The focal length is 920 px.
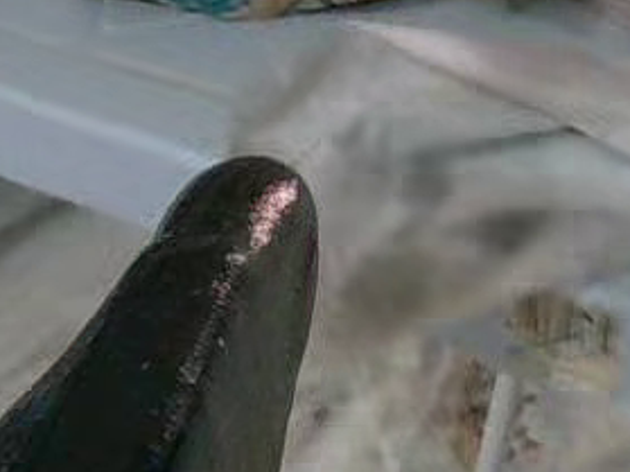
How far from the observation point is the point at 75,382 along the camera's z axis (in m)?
0.070

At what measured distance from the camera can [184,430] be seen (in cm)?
6.6

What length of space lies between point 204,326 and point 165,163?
228 mm

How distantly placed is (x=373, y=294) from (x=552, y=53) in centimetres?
10.6

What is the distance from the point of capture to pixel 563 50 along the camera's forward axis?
0.947 feet

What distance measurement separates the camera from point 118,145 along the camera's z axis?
30.9 centimetres

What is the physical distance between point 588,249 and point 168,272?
0.569 ft

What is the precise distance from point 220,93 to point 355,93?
53 mm

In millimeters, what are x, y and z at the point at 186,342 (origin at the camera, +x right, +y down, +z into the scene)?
(-9, 8, 71)

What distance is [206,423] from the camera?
0.069 meters

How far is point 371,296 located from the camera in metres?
0.238

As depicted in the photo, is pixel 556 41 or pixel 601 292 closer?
pixel 601 292

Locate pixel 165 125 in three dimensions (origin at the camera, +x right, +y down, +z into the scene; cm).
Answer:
(-4.7, -3.6, 30.3)

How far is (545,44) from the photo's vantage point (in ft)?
1.009

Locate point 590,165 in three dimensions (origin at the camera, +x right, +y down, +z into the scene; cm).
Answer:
(7.8, -2.0, 25.5)

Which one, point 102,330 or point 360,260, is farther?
point 360,260

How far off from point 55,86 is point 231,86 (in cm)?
6.6

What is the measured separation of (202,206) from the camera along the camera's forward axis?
9.3cm

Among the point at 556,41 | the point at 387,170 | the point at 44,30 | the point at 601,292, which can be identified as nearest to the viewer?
the point at 601,292

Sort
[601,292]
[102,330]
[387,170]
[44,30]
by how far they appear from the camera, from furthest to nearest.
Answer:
[44,30], [387,170], [601,292], [102,330]

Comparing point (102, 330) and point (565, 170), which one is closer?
point (102, 330)

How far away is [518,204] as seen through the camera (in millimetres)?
248

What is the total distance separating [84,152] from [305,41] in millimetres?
86
